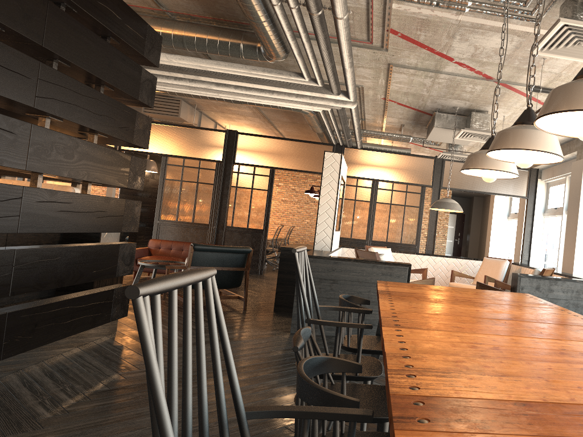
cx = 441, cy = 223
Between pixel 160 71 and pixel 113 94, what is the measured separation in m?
1.65

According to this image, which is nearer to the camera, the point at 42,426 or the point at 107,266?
the point at 42,426

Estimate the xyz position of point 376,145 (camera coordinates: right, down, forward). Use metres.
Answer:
(-1.38, -1.62, 9.92)

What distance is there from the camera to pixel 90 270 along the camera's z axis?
369 cm

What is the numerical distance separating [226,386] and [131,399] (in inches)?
21.9

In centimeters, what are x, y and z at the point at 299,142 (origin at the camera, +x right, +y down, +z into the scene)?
(-272, -154, 903)

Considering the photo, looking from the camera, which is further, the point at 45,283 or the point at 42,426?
the point at 45,283

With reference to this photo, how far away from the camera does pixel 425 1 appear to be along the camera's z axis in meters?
3.55

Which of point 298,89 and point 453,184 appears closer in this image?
point 298,89

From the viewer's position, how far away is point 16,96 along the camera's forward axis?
2751mm

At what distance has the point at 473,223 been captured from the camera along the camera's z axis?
16.0 metres

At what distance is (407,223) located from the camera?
1036cm

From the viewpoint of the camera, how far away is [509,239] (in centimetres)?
1313

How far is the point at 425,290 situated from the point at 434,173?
644 centimetres

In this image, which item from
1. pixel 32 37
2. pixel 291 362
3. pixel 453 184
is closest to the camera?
pixel 32 37

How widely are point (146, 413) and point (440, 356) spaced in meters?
2.16

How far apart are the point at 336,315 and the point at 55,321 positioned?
2323mm

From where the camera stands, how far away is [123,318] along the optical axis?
190 inches

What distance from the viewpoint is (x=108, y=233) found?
13.0 ft

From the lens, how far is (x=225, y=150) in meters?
8.79

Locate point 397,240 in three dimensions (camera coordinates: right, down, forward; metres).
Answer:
(-0.96, 0.37, 10.32)

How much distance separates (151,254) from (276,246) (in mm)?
3560

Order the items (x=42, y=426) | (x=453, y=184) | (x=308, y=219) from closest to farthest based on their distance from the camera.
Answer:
(x=42, y=426) → (x=453, y=184) → (x=308, y=219)
